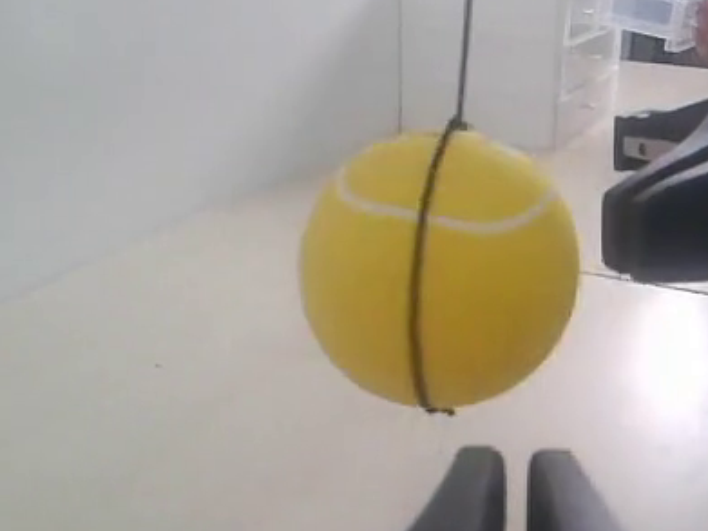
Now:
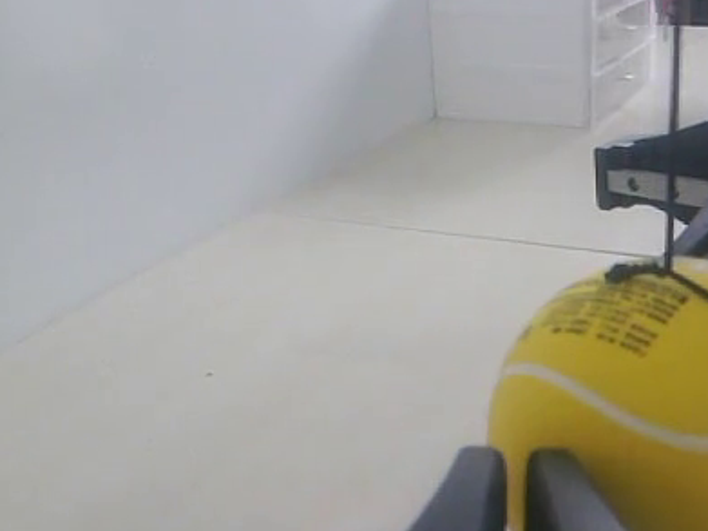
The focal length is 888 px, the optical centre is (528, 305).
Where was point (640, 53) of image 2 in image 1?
[603, 83]
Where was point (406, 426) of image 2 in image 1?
[360, 426]
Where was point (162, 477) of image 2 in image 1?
[106, 464]
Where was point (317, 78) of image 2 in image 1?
[285, 81]
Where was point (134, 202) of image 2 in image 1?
[91, 189]
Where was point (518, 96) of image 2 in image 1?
[484, 115]
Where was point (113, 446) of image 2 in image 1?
[56, 431]
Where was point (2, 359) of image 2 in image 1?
out of view
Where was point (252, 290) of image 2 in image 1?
[207, 286]
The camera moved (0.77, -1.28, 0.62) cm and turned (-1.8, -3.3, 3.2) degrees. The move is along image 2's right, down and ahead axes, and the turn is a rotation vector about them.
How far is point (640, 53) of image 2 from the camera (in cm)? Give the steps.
In image 1: (603, 83)
Lens distortion: small
With the camera's turn undone = (603, 83) rotated by (1.8, 3.3, -3.2) degrees = (642, 46)
Parallax in y = 46 − 53 = -7 px, too small to triangulate
Depth ≈ 124.1 cm
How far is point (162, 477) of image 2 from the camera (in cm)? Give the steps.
In image 1: (106, 464)
Lens distortion: small
With the camera's turn undone = (106, 464) rotated by (1.8, 3.3, -3.2) degrees = (178, 453)
Parallax in y = 453 − 477 = -24 px
Pixels from centre = 453 − 305 = 148 px
Depth = (focal length × move down − pixels from centre × move ahead) ÷ parallax = (888 × (-1.28) − 148 × 0.62) ÷ (-24) = (-1136.64 − 91.76) ÷ (-24) = -1228.4 ÷ (-24) = 51.2 cm
